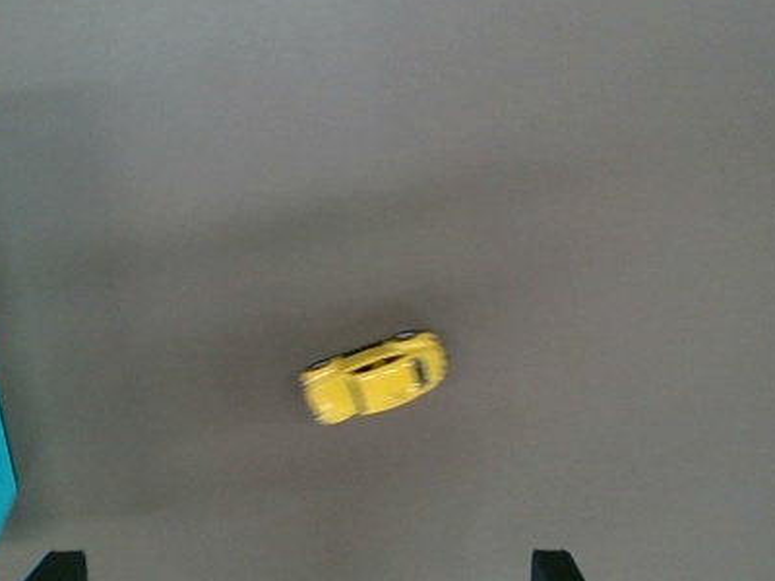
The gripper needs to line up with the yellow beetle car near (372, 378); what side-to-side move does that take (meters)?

Something like 0.020 m right.

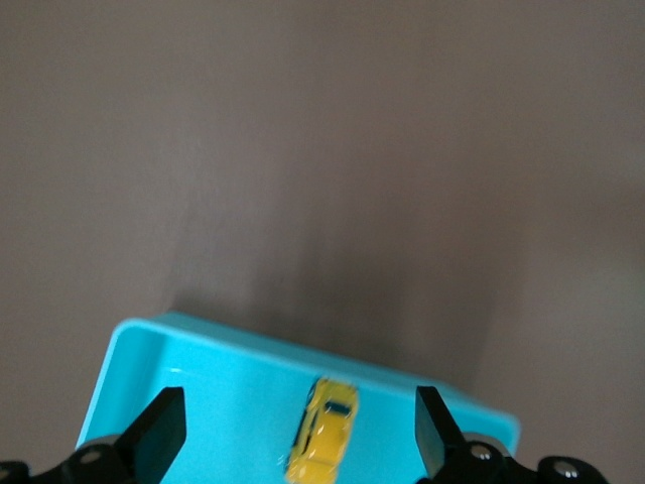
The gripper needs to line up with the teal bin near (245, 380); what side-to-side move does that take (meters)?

Something like 0.065 m left.

